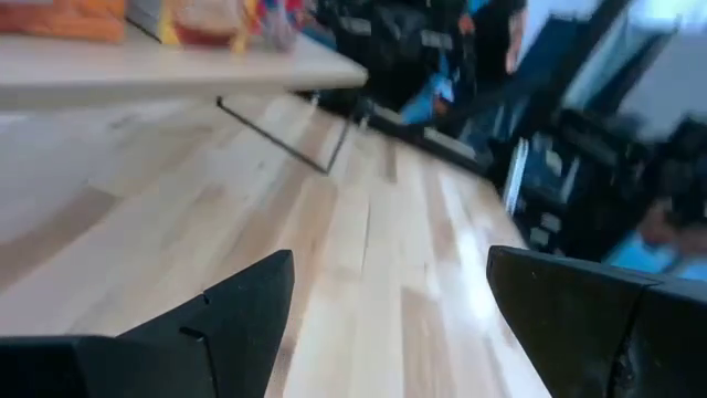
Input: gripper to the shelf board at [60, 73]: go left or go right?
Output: left
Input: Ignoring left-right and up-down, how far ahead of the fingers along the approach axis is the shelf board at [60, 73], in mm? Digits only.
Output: 58
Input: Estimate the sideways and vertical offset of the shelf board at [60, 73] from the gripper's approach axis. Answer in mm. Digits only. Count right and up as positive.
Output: [-132, 55]
